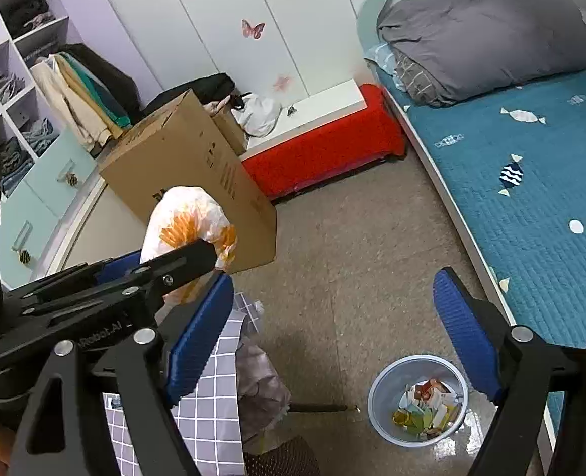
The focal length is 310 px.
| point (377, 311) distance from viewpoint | 1115 mm |
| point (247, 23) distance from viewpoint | 1301 mm |
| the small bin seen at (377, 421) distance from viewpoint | 660 mm |
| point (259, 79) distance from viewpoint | 1539 mm |
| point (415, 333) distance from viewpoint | 988 mm |
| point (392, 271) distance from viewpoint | 1184 mm |
